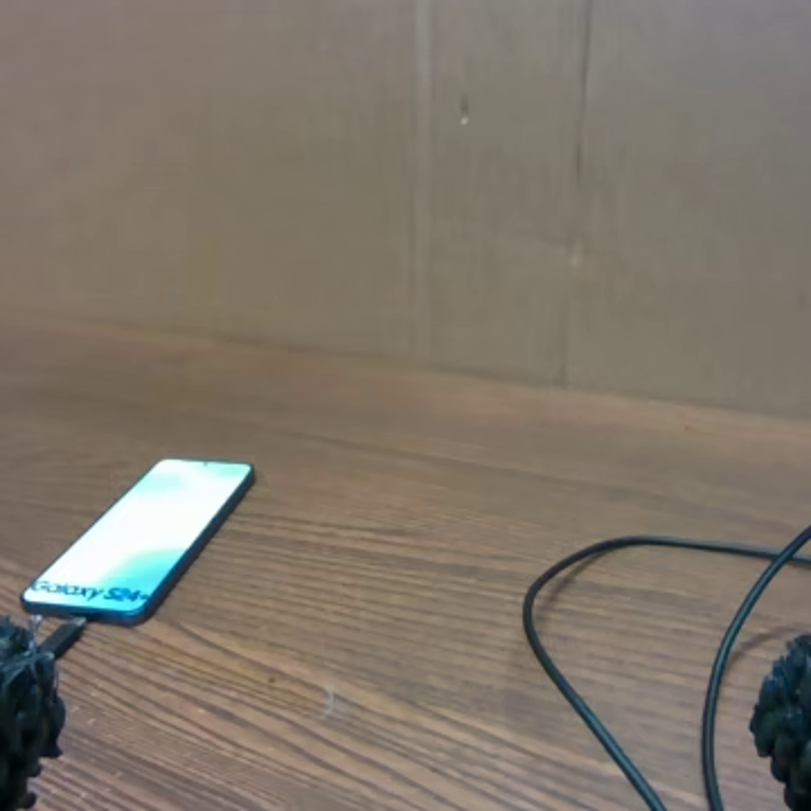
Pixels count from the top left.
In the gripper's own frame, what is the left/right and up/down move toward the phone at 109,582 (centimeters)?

17.6 cm to the left, 18.5 cm down

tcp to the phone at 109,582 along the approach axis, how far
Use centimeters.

around 25.0 cm

